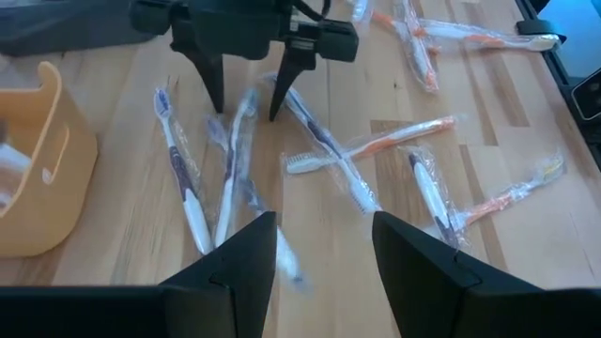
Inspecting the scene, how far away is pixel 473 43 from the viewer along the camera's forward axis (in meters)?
0.382

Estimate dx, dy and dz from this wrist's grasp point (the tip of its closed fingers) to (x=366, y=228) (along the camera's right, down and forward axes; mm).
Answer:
(45, 30, 154)

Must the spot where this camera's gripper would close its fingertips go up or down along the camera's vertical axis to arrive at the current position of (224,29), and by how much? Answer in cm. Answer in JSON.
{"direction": "up", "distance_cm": 10.9}

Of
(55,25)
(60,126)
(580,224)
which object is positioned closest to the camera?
(60,126)

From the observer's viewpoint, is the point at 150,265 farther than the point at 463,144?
No

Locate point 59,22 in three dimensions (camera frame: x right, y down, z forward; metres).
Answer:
(-0.248, -0.153, 0.307)

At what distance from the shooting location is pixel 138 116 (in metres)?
0.304

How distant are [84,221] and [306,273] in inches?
7.50

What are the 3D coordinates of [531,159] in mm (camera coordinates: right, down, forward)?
(232, -13, 306)

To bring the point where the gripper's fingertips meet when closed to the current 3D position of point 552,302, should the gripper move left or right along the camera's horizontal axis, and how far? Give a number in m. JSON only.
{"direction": "right", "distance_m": 0.023}

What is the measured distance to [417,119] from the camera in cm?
32.1

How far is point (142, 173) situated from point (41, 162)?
0.265 ft

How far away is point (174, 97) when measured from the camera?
1.039 ft

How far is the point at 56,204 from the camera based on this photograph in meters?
0.220

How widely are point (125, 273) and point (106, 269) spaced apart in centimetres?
1.6

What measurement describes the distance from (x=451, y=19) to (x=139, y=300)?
481 mm

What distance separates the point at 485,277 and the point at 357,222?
0.205m

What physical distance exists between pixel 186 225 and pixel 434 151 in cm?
24.4

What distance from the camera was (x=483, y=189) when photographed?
28.7 centimetres

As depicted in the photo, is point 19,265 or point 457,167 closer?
point 19,265

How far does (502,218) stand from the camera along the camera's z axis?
274 mm

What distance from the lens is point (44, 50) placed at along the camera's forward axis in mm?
328

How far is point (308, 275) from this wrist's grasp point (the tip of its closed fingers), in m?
0.148

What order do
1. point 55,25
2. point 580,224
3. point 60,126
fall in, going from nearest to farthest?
point 60,126 < point 580,224 < point 55,25

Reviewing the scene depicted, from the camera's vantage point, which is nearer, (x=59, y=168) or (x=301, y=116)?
(x=59, y=168)

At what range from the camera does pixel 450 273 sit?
6.4cm

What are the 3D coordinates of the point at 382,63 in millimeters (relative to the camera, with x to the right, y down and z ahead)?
(94, -128, 356)
